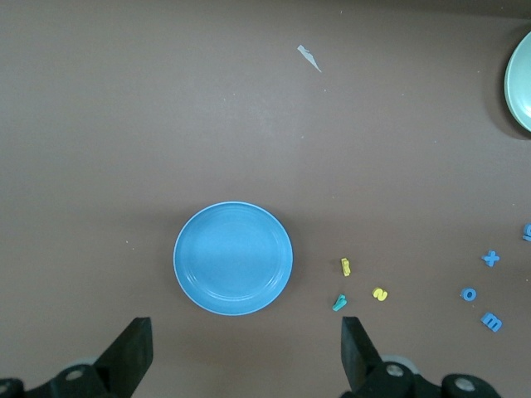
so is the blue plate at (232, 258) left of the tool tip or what yep
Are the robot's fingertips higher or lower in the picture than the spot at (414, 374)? higher
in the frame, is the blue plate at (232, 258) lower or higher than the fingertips higher
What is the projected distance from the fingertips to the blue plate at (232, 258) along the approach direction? about 39.1 centimetres
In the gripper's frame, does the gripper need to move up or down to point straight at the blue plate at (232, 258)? down
